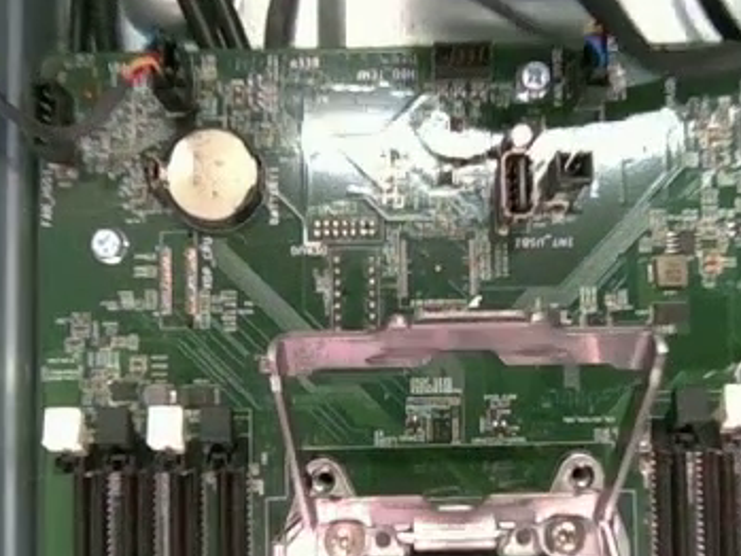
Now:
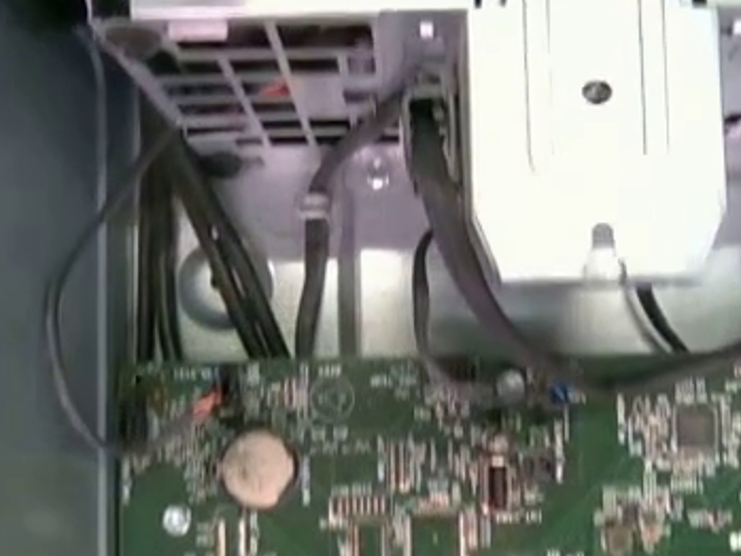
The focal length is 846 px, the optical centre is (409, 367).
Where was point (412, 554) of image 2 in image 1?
[409, 288]
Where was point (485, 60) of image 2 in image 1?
out of view
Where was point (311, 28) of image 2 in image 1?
out of view
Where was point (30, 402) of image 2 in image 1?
out of view
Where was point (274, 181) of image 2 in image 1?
out of view
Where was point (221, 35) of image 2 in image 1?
out of view
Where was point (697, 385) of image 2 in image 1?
out of view
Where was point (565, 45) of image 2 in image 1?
out of view
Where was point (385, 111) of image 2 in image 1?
out of view
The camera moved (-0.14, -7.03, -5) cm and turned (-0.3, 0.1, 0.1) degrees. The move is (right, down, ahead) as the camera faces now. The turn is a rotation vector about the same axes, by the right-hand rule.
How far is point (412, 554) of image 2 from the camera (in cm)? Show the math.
Match in image 1: (409, 288)
Lens distortion: small
Corrected for the turn = (409, 288) rotated by (0.3, -0.1, -0.1) degrees = (407, 284)
Shift in y = 284 - 554 = -270 px
Pixels from centre = 284 - 367 = -83 px
Depth = (focal length × move down - pixels from centre × move ahead) / shift = (846 × (-7.03) - (-83) × (-5)) / (-270) = (-5947.38 - 415) / (-270) = -6362.38 / (-270) = 23.6 cm
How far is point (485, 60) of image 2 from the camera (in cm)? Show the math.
Match in image 1: out of view, so can't triangulate
Estimated depth ≈ 16.0 cm
